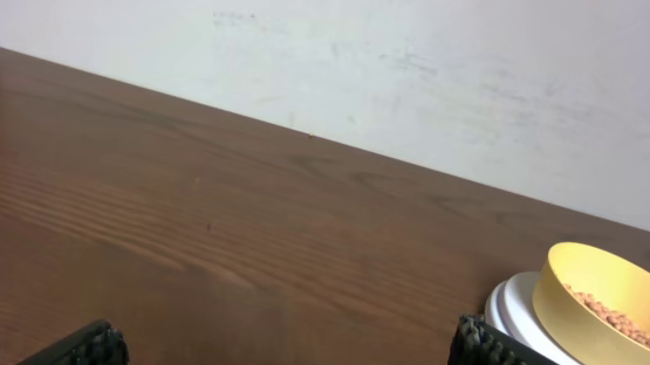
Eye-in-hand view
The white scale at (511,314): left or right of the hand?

right

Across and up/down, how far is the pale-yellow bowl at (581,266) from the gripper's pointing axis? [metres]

right 0.260 metres, then down 0.121 metres

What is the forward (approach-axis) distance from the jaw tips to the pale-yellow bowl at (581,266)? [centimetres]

20.9 centimetres

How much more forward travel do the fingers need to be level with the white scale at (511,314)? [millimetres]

173 millimetres

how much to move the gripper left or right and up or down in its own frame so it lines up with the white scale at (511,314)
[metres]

right 0.183 metres, then down 0.143 metres

